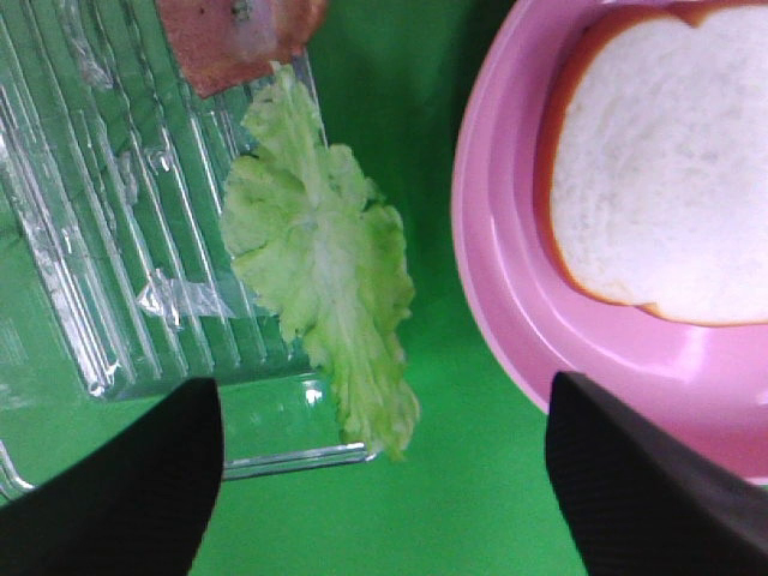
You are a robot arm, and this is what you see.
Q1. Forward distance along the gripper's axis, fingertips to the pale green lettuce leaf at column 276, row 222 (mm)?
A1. 97 millimeters.

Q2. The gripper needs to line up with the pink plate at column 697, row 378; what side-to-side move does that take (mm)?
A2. Right 120 millimeters.

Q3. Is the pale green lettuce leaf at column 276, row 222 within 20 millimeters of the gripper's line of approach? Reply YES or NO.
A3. NO.

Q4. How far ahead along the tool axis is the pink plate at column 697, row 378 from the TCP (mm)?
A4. 91 millimeters.

